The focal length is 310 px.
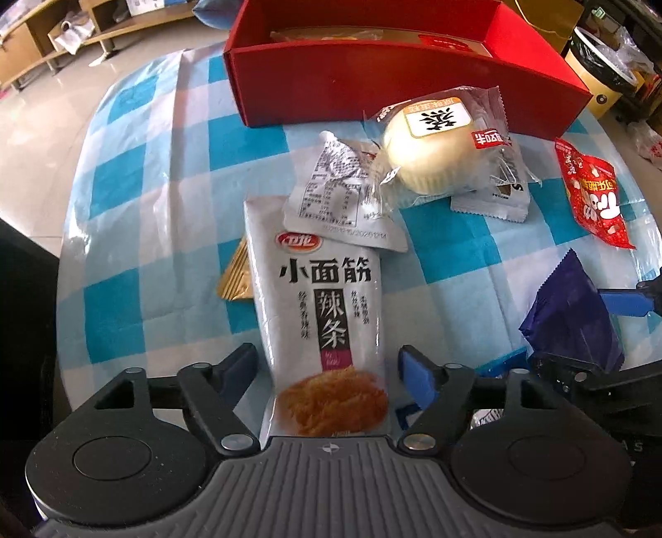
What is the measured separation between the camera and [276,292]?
13.5cm

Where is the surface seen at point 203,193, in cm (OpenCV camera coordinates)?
(-8.2, -5.6, 18.2)

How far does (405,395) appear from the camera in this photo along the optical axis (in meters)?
0.151

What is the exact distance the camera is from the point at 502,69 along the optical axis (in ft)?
0.486

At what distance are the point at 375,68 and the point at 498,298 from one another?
6.27 inches

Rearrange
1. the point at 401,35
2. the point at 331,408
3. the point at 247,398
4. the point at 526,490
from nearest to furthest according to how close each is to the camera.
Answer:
the point at 526,490 → the point at 331,408 → the point at 247,398 → the point at 401,35

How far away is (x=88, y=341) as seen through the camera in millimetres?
155

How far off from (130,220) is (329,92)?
6.23 inches

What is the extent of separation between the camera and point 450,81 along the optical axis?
0.541 ft

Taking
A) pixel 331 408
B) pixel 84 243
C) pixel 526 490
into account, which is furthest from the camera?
pixel 84 243

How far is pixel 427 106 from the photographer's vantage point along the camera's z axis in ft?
0.492

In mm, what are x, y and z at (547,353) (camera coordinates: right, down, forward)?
(125, 43, 143)

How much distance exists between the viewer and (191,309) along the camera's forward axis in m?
0.160

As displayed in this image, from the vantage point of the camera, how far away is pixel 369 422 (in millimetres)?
123

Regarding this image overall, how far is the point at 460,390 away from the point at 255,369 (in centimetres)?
9.2

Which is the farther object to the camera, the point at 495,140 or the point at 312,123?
the point at 312,123

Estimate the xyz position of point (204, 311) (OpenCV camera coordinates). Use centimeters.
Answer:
(-7.0, 1.7, 16.0)

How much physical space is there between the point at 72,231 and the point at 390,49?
26.0cm

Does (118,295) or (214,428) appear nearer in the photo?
(214,428)

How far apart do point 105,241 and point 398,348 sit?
0.666ft

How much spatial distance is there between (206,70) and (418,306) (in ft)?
0.904

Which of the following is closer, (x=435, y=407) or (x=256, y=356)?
(x=435, y=407)

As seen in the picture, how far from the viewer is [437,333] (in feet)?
0.527
